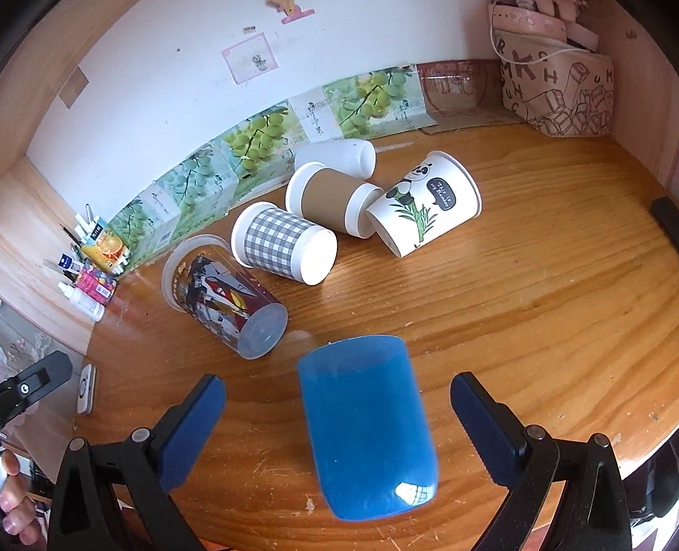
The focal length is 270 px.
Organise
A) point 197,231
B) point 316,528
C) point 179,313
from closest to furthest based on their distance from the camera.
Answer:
point 316,528, point 179,313, point 197,231

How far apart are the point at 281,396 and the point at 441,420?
12.6cm

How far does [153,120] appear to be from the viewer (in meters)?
0.34

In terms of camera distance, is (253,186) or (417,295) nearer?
(417,295)

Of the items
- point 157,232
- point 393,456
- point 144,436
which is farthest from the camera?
point 157,232

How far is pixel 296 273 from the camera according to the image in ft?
0.75

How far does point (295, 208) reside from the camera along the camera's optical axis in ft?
0.86

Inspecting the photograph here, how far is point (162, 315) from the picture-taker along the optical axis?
32.4cm

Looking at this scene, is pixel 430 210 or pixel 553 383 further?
pixel 430 210

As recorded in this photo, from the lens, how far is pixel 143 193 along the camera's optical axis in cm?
44.2

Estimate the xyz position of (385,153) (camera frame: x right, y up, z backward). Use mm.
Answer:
(66, 175, -358)

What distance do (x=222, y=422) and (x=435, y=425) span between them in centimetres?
18.0

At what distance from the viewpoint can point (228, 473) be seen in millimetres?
171

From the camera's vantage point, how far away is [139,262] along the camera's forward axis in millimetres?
464

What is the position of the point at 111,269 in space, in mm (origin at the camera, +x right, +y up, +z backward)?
(-515, 26, -452)

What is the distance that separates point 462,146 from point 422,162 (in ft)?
0.54

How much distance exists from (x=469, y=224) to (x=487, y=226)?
0.059ft

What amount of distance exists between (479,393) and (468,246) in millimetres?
171

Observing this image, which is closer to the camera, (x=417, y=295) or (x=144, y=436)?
(x=144, y=436)

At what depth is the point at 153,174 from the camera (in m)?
0.42

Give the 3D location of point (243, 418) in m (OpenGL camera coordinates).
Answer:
(-0.082, -0.121, -0.199)

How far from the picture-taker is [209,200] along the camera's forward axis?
472mm

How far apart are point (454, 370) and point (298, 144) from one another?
0.43 meters
